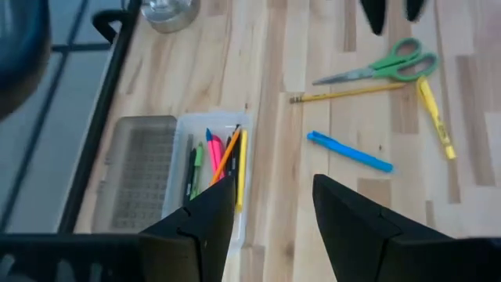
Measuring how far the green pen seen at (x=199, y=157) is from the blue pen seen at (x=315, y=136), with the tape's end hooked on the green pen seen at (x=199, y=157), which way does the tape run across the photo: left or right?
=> Right
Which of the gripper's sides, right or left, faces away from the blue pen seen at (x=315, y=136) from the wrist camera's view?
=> Left
